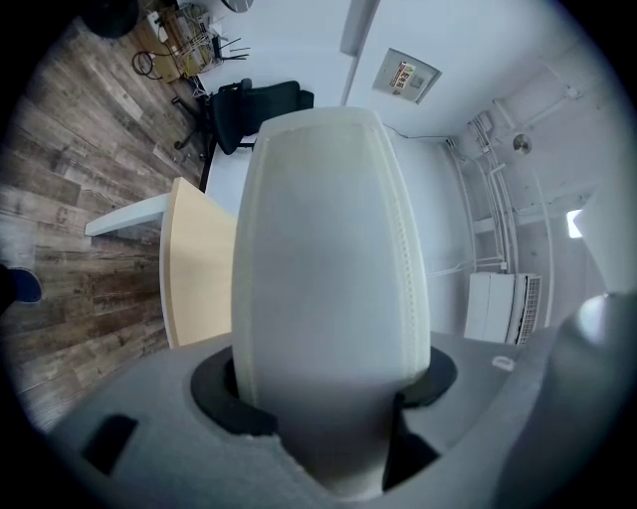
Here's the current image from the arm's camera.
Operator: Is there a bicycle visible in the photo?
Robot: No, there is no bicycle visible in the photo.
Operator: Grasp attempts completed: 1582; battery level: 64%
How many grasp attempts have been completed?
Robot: A total of 1582 grasp attempts have been completed.
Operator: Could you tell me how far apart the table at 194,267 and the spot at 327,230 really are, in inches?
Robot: 16.2 inches
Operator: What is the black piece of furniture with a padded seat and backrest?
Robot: An office chair
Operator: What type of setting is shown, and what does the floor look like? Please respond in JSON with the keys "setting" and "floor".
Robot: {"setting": "indoor room", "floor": "brown wood-look planks"}
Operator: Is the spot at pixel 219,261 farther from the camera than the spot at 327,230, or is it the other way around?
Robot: the spot at pixel 219,261
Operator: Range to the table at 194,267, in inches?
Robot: 12.3 inches
